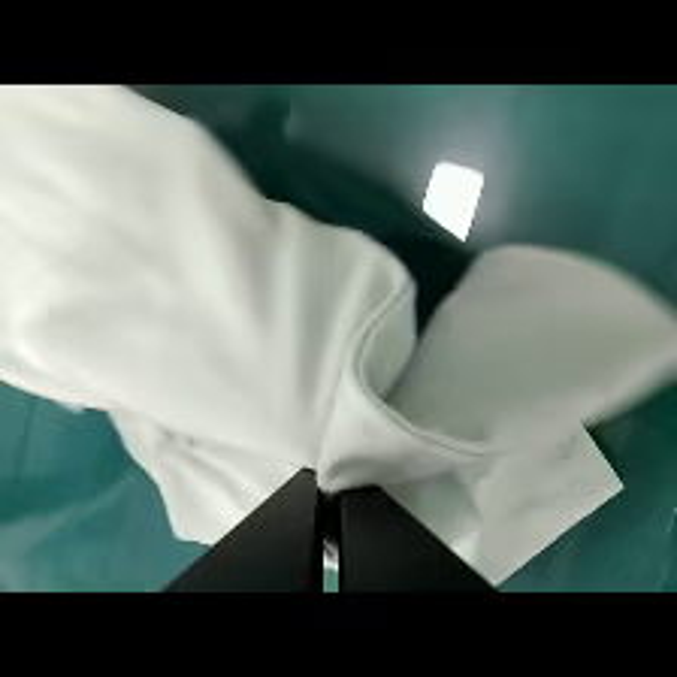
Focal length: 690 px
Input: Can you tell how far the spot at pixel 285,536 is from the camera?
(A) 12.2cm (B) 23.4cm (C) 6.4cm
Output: A
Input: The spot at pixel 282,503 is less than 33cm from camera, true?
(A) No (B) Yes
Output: B
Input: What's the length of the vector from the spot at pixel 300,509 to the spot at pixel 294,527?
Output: 0.8cm
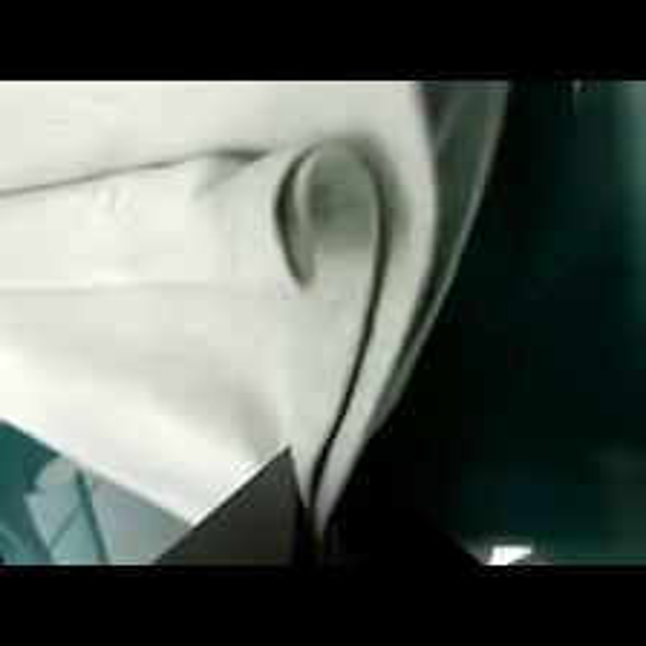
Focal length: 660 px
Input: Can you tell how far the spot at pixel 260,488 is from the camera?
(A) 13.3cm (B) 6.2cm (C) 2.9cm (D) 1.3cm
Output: A
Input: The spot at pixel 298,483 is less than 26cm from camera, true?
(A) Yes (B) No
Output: A
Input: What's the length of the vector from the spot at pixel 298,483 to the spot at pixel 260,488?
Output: 1.0cm
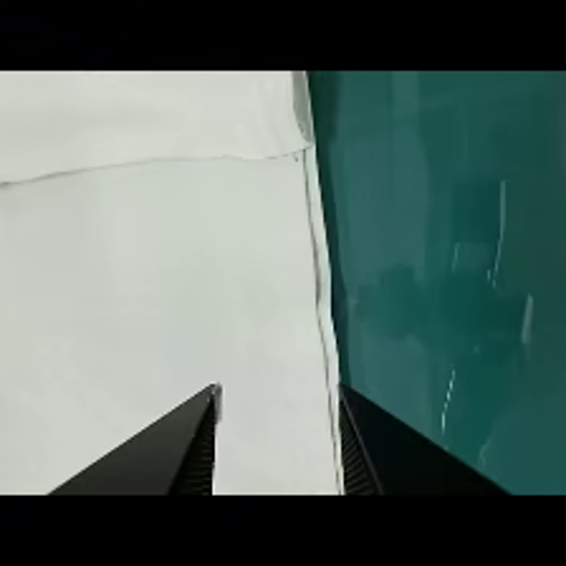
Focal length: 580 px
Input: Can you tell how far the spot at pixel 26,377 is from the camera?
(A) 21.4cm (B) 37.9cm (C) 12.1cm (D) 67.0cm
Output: B
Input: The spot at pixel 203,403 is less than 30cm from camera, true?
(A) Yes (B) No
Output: A
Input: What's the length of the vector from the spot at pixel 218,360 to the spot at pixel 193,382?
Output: 2.2cm
